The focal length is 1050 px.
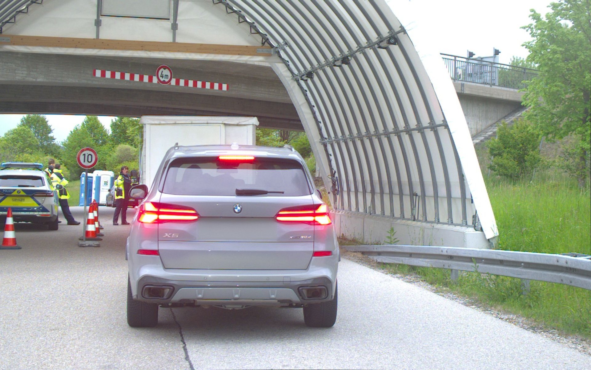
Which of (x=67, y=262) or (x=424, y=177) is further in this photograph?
(x=424, y=177)

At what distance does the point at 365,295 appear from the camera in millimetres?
13089

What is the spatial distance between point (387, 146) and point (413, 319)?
1203 centimetres

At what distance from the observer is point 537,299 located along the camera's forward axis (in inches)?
485

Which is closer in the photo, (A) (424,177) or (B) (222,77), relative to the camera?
(A) (424,177)

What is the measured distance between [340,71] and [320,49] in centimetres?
83

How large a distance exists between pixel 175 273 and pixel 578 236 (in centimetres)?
823

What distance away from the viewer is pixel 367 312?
455 inches

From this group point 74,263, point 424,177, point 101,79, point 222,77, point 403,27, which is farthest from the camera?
point 222,77

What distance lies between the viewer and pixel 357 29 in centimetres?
2074

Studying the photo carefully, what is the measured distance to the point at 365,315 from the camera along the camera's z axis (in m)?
11.3

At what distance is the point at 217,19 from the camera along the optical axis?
2683 centimetres

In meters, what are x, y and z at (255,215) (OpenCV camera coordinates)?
(-0.33, 0.30, 9.20)

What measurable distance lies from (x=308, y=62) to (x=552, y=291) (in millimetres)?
14166

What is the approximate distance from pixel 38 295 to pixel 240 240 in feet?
13.9

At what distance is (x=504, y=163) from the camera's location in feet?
124

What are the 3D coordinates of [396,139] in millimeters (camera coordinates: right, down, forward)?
(2159, -858, 22052)

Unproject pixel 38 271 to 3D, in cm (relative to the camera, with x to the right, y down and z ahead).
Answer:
(-372, 131, 1538)

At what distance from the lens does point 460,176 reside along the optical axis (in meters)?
19.0

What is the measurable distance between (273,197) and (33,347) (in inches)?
97.0

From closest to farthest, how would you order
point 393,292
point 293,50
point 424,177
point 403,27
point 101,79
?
1. point 393,292
2. point 403,27
3. point 424,177
4. point 293,50
5. point 101,79

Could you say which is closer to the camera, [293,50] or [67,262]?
[67,262]

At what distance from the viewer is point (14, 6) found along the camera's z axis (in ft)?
78.7
